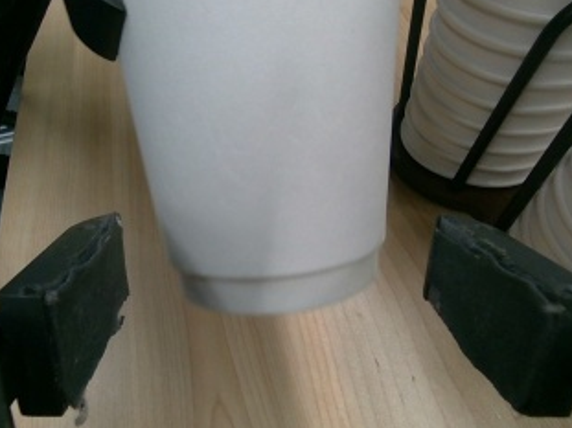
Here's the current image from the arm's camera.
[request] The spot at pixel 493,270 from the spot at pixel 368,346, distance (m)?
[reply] 0.141 m
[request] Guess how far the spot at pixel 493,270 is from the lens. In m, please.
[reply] 0.076 m
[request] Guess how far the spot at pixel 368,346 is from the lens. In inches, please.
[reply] 8.1 in
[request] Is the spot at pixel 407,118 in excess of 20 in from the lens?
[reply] No
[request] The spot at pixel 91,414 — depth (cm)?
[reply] 18.6 cm
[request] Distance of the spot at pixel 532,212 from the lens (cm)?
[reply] 19.0 cm
